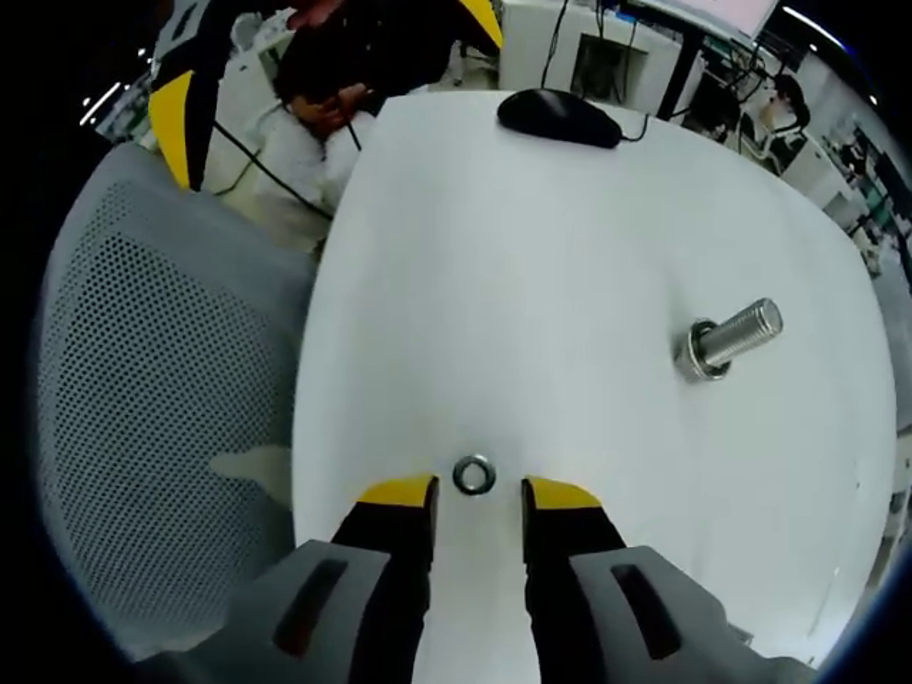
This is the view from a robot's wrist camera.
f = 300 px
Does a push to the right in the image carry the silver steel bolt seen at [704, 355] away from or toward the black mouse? Away from
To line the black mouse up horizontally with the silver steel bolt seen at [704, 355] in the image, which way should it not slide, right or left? Left
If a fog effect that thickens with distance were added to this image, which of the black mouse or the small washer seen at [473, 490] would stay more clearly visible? The small washer
